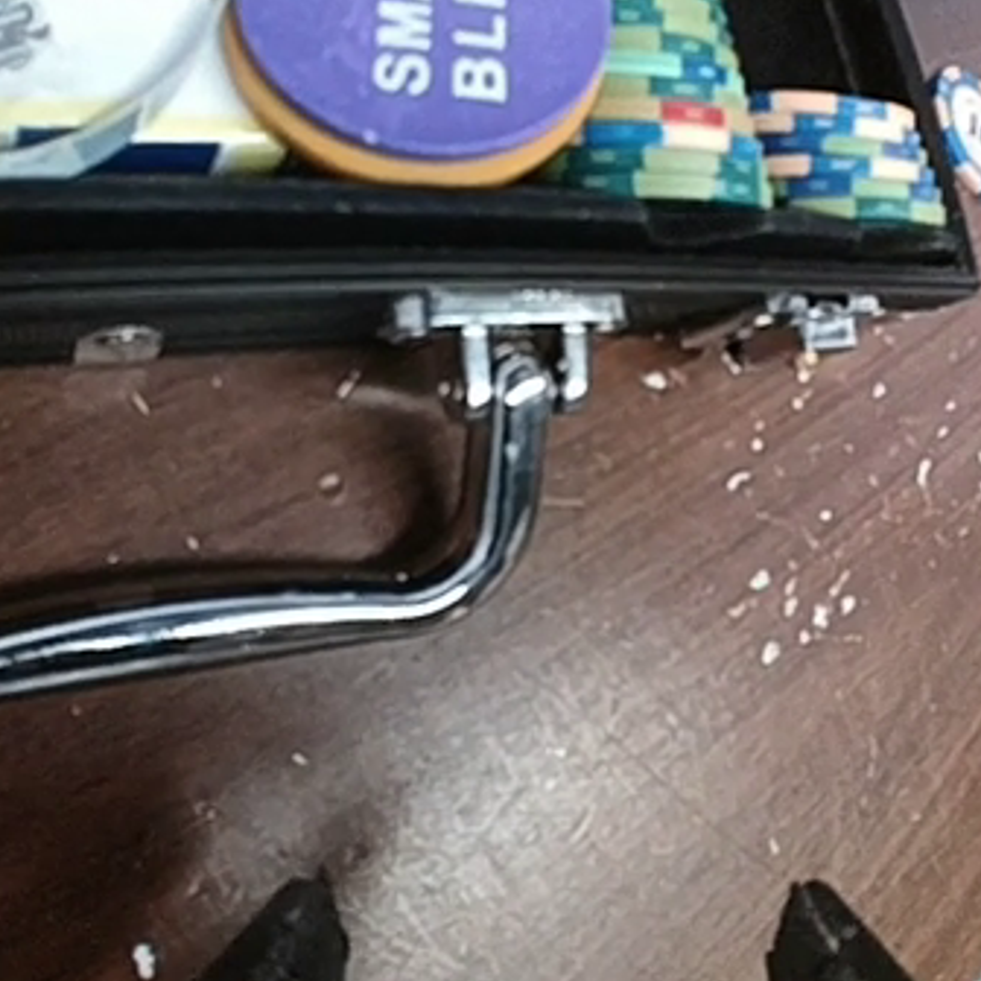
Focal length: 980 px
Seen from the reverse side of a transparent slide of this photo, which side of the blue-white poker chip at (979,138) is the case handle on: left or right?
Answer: Right.
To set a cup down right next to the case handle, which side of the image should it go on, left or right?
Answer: Left.
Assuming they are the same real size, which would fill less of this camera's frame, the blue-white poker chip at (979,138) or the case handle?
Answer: The blue-white poker chip.
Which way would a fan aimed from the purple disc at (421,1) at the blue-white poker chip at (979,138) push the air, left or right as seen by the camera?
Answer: Right.
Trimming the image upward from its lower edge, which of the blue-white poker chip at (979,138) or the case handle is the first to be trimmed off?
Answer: The case handle.
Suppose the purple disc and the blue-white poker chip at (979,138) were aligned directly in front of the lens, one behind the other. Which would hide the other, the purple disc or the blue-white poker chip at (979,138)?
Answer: The purple disc.
